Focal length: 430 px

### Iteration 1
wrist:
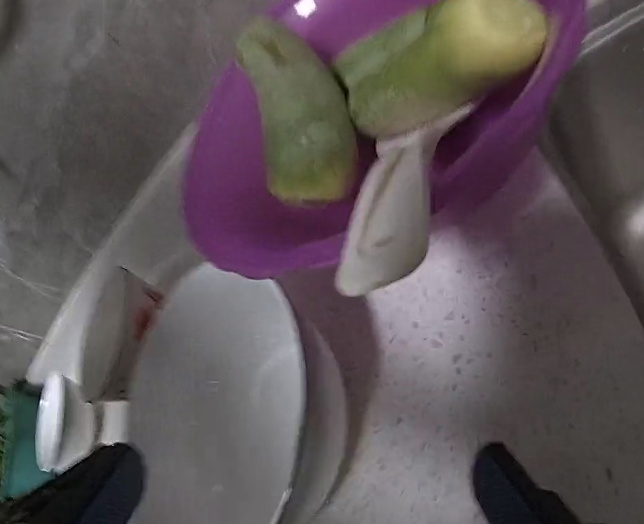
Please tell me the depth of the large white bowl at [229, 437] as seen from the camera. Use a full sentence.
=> The depth at the large white bowl at [229, 437] is 24 cm.
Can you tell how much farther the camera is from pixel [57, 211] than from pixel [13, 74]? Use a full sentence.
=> From the viewpoint, pixel [57, 211] is farther than pixel [13, 74] by approximately 12 cm.

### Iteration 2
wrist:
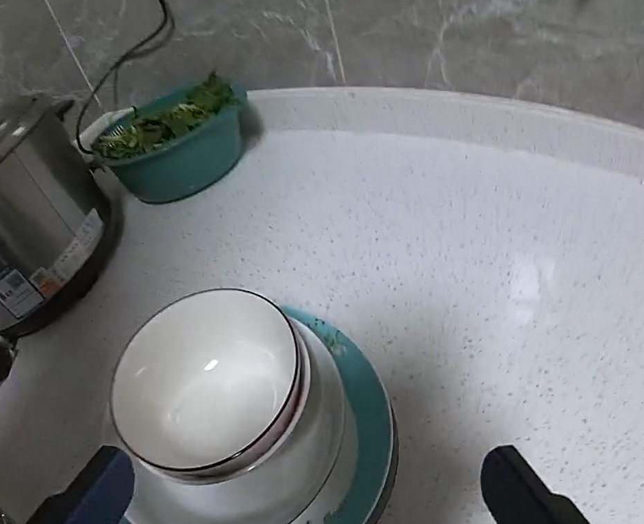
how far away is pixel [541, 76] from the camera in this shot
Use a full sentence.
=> The image puts pixel [541, 76] at a depth of 41 cm.
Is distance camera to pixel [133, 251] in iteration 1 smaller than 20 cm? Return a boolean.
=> False
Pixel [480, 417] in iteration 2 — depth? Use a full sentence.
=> The camera's distance to pixel [480, 417] in iteration 2 comes out to 26 cm.

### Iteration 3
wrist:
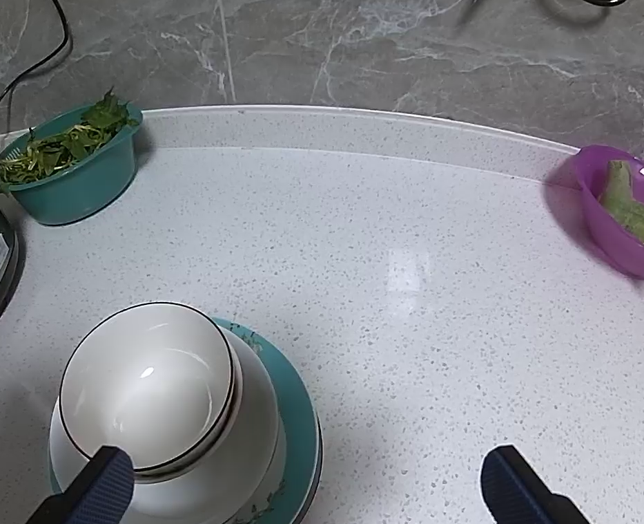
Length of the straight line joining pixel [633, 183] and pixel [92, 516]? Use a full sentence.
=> distance from pixel [633, 183] to pixel [92, 516] is roughly 67 cm
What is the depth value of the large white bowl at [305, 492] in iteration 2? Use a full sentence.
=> The depth at the large white bowl at [305, 492] in iteration 2 is 20 cm.
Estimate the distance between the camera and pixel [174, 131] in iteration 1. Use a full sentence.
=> From the lens, pixel [174, 131] in iteration 1 is about 33 cm away.
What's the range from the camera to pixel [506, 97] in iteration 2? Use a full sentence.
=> The camera sees pixel [506, 97] in iteration 2 at a depth of 44 cm.
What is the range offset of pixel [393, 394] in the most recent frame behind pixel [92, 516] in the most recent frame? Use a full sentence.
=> The extra depth of pixel [393, 394] in the most recent frame over pixel [92, 516] in the most recent frame is 26 cm.
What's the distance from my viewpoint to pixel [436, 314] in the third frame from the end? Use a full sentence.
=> Pixel [436, 314] in the third frame from the end sits 18 cm from the camera.
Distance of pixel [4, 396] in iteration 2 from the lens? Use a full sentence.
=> The range from the camera to pixel [4, 396] in iteration 2 is 36 cm.
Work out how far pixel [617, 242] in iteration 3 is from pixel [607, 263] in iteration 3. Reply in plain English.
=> Straight-line distance, pixel [617, 242] in iteration 3 to pixel [607, 263] in iteration 3: 7 cm.
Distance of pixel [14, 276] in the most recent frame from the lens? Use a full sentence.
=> Along the camera's viewing axis, pixel [14, 276] in the most recent frame is 42 cm out.
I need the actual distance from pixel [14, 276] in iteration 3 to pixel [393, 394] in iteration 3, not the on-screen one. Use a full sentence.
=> The estimated distance from pixel [393, 394] in iteration 3 to pixel [14, 276] in iteration 3 is 46 cm.
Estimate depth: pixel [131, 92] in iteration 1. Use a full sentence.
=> Pixel [131, 92] in iteration 1 has a depth from the camera of 30 cm.
